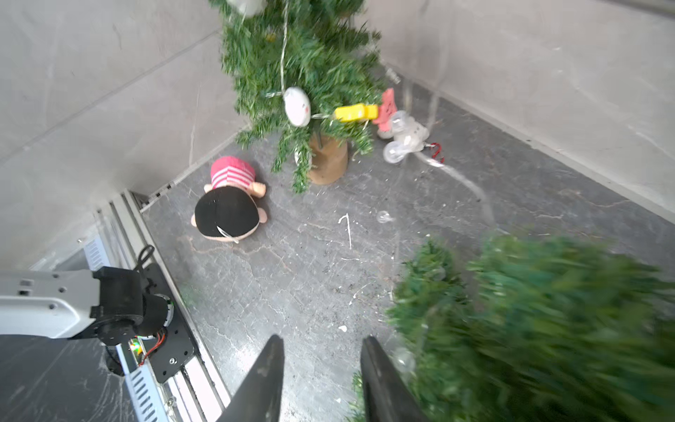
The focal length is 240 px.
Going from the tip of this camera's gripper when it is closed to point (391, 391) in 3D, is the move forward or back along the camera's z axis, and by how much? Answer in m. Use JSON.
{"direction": "back", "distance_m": 0.031}

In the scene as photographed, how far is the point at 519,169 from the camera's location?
46.6cm

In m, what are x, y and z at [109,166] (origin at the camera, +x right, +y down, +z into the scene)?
(-0.469, -0.091, 0.514)

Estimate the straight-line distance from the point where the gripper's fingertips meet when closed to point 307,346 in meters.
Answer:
0.325

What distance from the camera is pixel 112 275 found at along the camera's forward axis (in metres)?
0.338

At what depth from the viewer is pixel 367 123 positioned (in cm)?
33.1

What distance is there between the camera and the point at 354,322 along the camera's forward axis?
0.386m

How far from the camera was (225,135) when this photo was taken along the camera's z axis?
652mm

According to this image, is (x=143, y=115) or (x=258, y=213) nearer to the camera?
(x=258, y=213)

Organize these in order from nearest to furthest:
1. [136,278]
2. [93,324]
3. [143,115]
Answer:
[93,324] → [136,278] → [143,115]

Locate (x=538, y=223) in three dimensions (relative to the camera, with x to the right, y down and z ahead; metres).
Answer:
(0.379, 0.020, 0.417)

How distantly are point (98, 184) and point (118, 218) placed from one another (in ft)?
0.259

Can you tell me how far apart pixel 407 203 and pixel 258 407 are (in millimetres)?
445

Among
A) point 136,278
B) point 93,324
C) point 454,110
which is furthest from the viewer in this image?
point 454,110

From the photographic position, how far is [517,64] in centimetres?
44.7

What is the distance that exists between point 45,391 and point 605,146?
104.8 centimetres

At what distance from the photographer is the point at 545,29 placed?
15.38 inches

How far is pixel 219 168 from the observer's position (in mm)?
470

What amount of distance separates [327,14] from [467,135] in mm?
402

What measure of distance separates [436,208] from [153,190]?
0.676m

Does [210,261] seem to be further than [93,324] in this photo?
Yes

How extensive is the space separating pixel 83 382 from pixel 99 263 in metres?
0.200

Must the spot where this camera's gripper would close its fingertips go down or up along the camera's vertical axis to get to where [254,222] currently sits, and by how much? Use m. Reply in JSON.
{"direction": "up", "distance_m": 0.031}

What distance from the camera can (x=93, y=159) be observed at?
1.601 feet

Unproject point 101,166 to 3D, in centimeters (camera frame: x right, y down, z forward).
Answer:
(-47.8, -8.9, 50.4)

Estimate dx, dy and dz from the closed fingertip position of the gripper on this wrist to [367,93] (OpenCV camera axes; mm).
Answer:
(58, -203, 231)

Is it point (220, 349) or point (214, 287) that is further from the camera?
point (214, 287)
